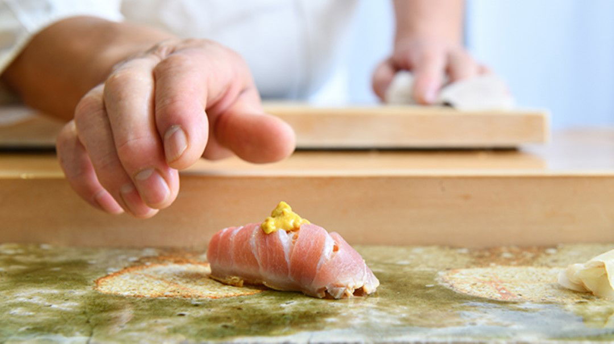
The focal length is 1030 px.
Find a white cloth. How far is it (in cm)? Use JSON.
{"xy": [456, 92], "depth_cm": 68.0}
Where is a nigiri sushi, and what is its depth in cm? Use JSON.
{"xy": [289, 257], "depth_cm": 38.7}
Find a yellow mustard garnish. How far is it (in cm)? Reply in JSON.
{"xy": [282, 219], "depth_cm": 39.7}
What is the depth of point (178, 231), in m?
0.48
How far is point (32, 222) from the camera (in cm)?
48.6
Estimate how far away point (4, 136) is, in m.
0.64
